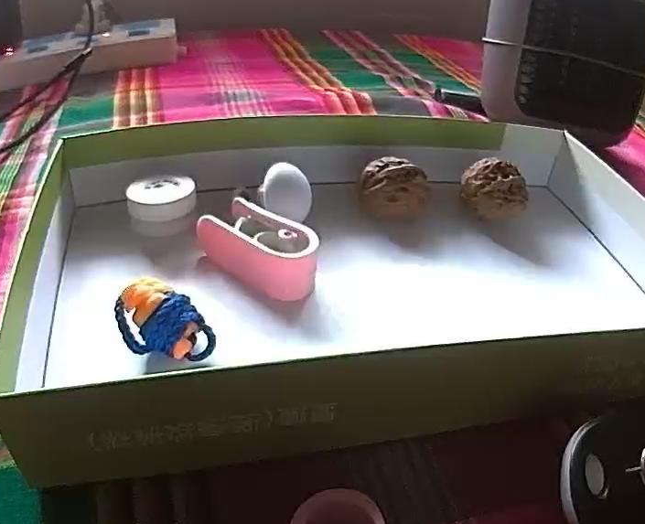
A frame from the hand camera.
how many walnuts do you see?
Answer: Two
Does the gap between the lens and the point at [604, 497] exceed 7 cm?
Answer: yep
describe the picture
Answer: A shallow green box with a white interior sits on a colorful plaid cloth, holding two brown walnuts, a pink oblong case, a round white container, a white rounded object and a bundle of blue and orange cord.
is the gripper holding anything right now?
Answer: No, nothing visible in its grip
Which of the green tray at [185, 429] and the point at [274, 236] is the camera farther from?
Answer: the point at [274, 236]
